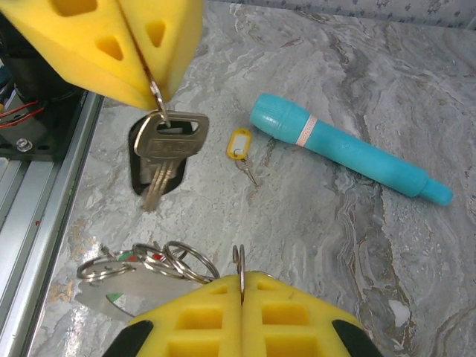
### Suppose the keys located at [167, 145] was accidentally set down in the teal tube's spot. To return it, should it go right or left in this view?
left

### If this photo is mirrored horizontally, which side of the teal tube will the keys located at [167, 145] be on, right or left?
right

### If a grayscale depth render shows close things white and distant things black, which would be whiter, the keys located at [167, 145] or the teal tube?
the keys

